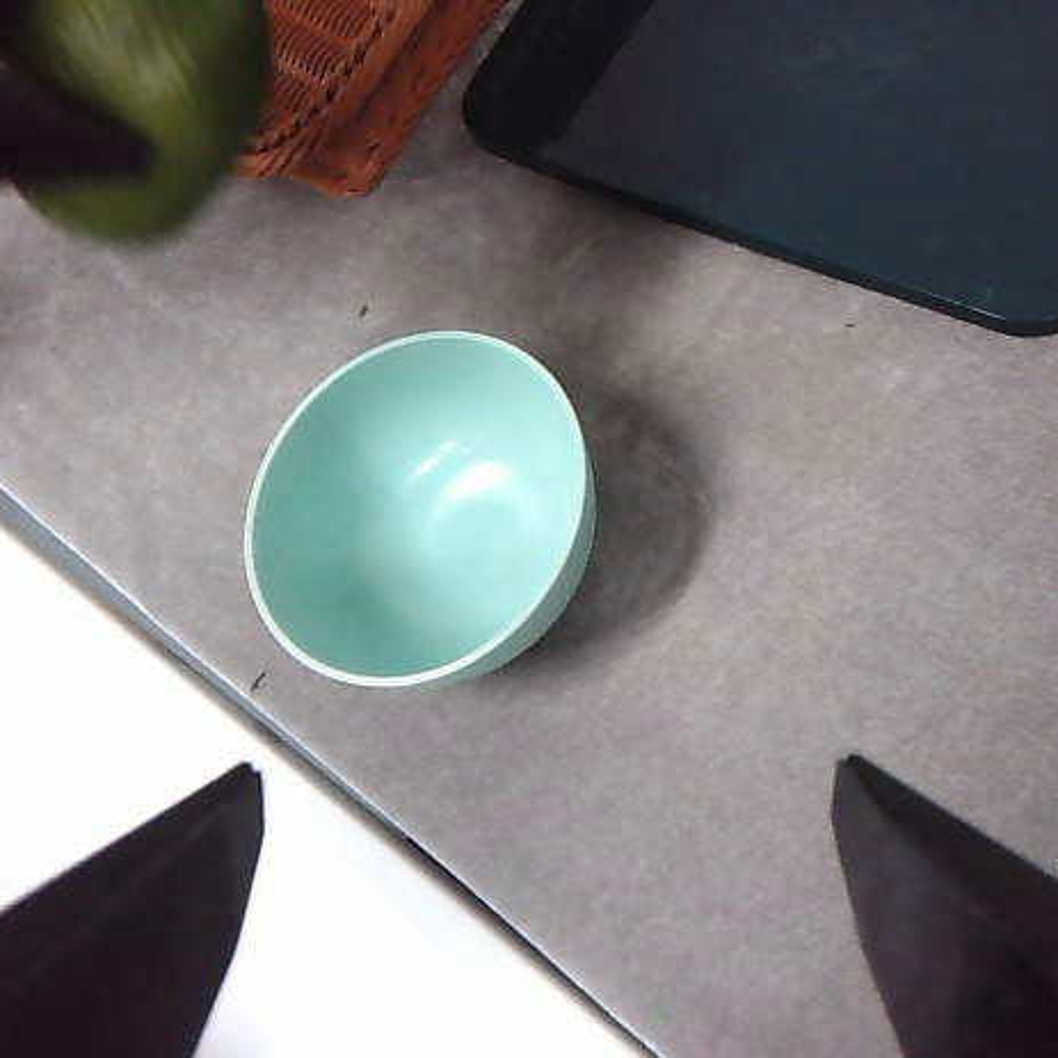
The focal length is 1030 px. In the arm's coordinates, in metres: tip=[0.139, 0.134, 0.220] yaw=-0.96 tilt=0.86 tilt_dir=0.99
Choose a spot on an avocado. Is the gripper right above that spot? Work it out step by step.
Avocado: at (145, 103)
Going straight down, the gripper lands at: (825, 911)
Offset right in the image ≈ -0.069 m
Offset up in the image ≈ 0.119 m
Image right, in the arm's axes = (cos(yaw), sin(yaw)) = (cos(-0.96), sin(-0.96)) = (0.574, -0.819)
Image up, in the arm's axes = (-sin(yaw), cos(yaw)) = (0.819, 0.574)
Move = offset right · image right + offset up · image up = -0.069 · (0.574, -0.819) + 0.119 · (0.819, 0.574) = (0.058, 0.125) m
Target = tip + move = (0.139, 0.134) + (0.058, 0.125) = (0.197, 0.259) m
Length of the move = √(0.058² + 0.125²) = 0.138 m
Lined up (within 0.02 m)? 0.138 ≥ 0.02, so no
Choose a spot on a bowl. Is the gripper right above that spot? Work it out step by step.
Bowl: at (421, 510)
Going straight down, the gripper lands at: (825, 911)
Offset right in the image ≈ -0.129 m
Offset up in the image ≈ 0.142 m
Image right, in the arm's axes = (cos(yaw), sin(yaw)) = (cos(-0.96), sin(-0.96)) = (0.574, -0.819)
Image up, in the arm's axes = (-sin(yaw), cos(yaw)) = (0.819, 0.574)
Move = offset right · image right + offset up · image up = -0.129 · (0.574, -0.819) + 0.142 · (0.819, 0.574) = (0.042, 0.187) m
Target = tip + move = (0.139, 0.134) + (0.042, 0.187) = (0.181, 0.321) m
Length of the move = √(0.042² + 0.187²) = 0.192 m
Lined up (within 0.02 m)? 0.192 ≥ 0.02, so no
